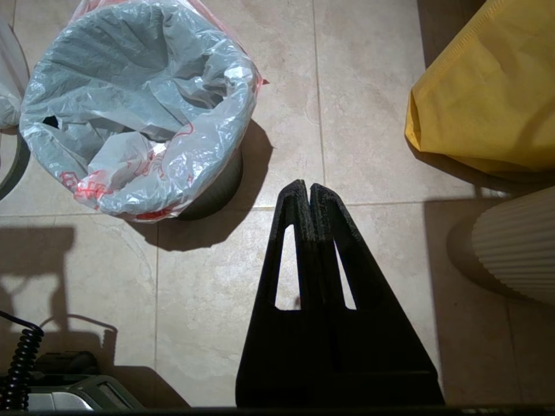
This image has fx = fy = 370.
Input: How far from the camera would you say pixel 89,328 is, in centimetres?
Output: 63.9
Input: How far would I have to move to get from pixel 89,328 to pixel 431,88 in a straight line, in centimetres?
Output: 71.0
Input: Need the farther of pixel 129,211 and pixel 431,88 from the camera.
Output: pixel 431,88
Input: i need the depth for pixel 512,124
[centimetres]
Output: 50.9
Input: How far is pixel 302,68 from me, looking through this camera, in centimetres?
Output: 71.8
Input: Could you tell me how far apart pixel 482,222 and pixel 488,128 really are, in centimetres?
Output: 14.0
